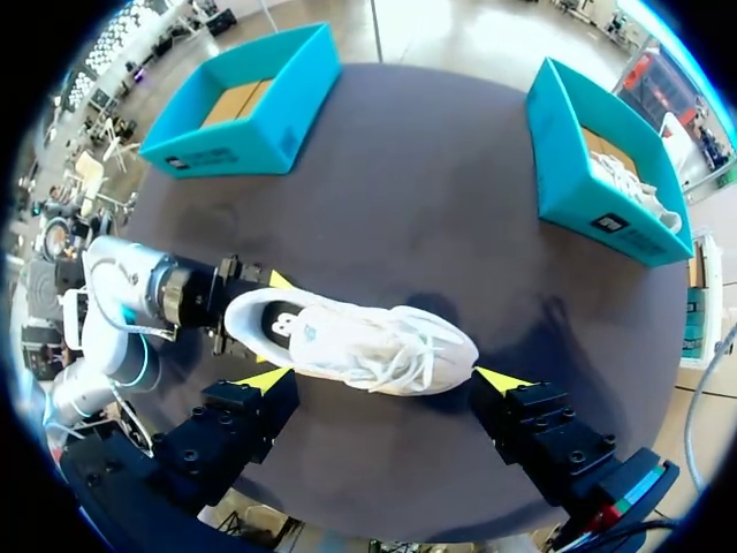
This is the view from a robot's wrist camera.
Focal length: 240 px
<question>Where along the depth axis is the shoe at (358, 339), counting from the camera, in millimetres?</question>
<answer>225 millimetres.</answer>
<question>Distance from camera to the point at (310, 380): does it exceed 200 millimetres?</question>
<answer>Yes.</answer>
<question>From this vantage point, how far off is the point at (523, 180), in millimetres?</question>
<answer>324 millimetres.</answer>
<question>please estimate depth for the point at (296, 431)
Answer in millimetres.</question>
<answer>306 millimetres.</answer>
